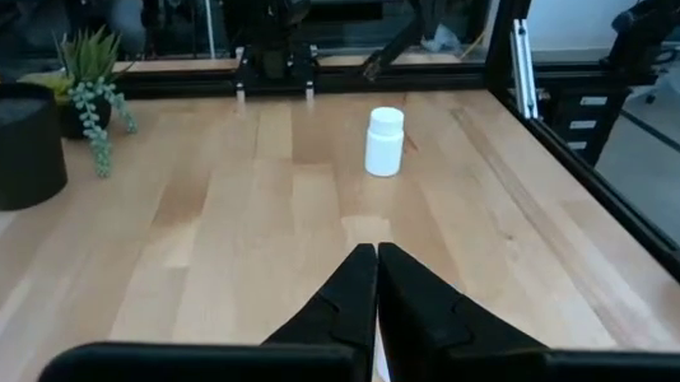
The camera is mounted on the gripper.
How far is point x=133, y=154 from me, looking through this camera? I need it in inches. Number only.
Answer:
19.5
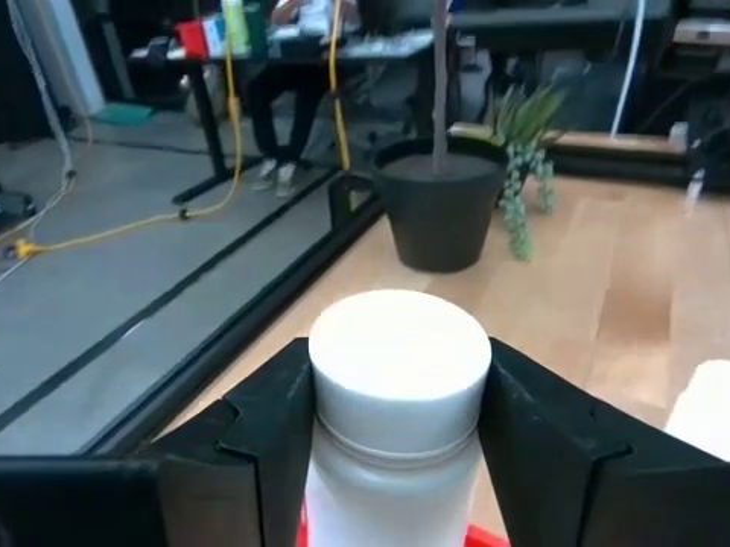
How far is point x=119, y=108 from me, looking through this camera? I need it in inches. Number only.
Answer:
161.8
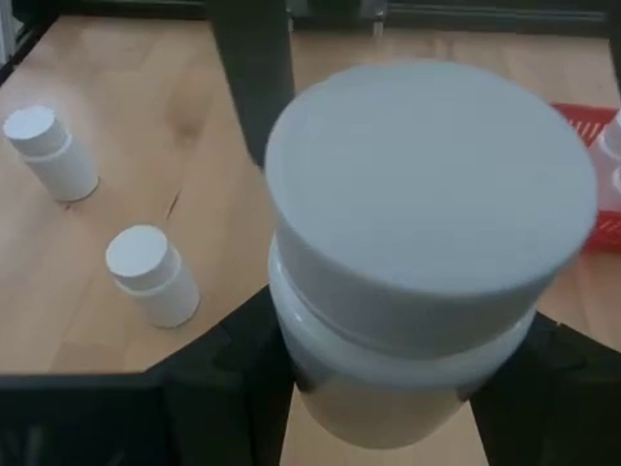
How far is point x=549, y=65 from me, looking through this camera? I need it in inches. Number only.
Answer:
18.6
